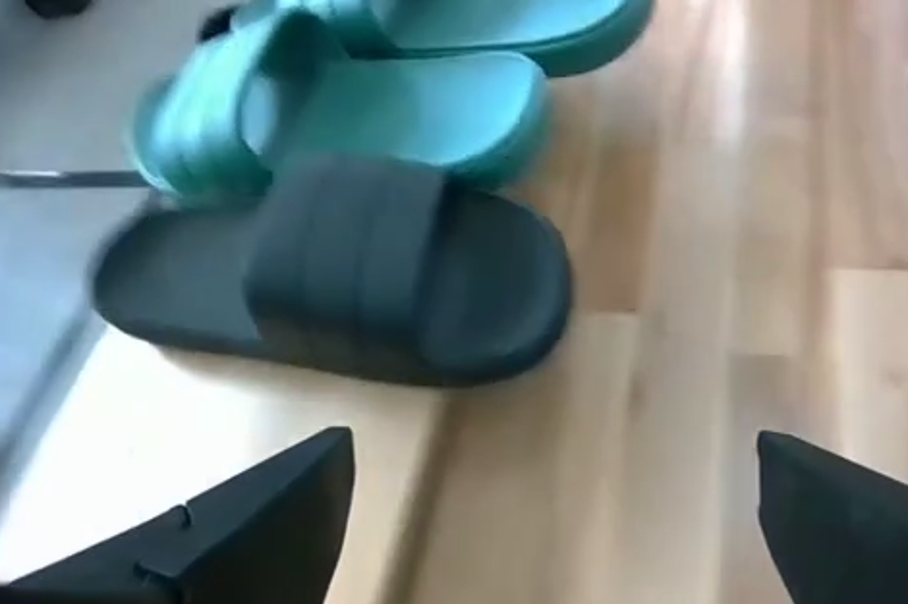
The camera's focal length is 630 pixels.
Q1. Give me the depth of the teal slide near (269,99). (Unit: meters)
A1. 0.322 meters

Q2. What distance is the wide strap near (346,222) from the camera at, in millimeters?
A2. 242 millimeters

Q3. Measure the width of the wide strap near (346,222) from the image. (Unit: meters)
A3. 0.064 meters

